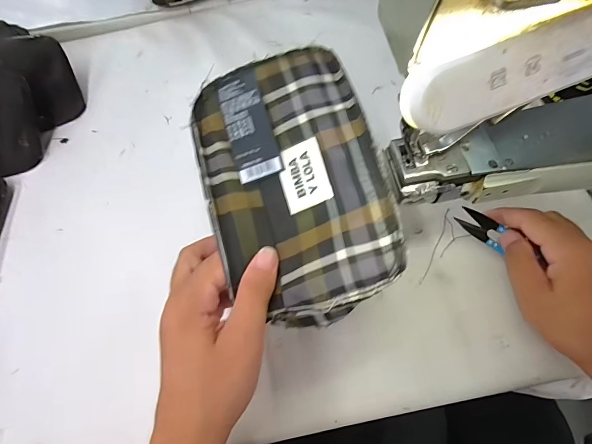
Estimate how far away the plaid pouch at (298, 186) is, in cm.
26.6
